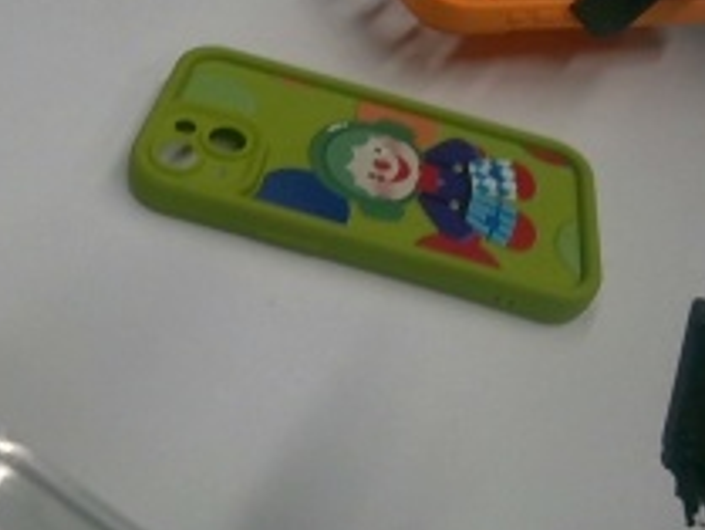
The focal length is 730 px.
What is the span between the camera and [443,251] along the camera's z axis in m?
0.23

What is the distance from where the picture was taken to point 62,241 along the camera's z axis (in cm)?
20.8

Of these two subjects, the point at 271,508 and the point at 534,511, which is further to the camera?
the point at 534,511

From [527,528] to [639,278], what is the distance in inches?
4.18

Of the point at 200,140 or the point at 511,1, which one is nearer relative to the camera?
the point at 200,140

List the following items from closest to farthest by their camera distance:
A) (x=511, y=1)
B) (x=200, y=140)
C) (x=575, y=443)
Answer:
1. (x=575, y=443)
2. (x=200, y=140)
3. (x=511, y=1)

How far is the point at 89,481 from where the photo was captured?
167 millimetres

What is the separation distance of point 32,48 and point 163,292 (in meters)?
0.12

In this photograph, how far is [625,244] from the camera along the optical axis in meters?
0.27

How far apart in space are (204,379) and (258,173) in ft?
0.23

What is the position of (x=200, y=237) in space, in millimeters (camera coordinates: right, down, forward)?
(-47, -8, 222)

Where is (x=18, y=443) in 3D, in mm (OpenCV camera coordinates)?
(-81, 44, 168)

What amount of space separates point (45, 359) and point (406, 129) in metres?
0.15

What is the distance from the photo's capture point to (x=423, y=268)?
22.7 cm

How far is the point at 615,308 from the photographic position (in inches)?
9.83

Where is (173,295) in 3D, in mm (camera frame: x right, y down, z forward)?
(-52, 9, 207)

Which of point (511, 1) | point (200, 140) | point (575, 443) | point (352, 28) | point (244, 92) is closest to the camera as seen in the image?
point (575, 443)

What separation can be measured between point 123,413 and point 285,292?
0.201 ft

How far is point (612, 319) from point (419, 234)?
2.69 inches

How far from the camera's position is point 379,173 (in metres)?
0.24

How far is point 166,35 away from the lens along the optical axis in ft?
0.92

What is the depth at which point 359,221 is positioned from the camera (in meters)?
0.23

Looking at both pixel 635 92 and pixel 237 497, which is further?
pixel 635 92
